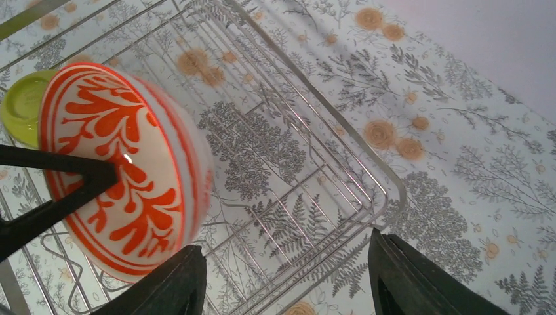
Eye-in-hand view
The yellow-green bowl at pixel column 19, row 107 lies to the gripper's left.
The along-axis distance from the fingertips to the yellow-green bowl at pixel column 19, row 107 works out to 22.7 centimeters.
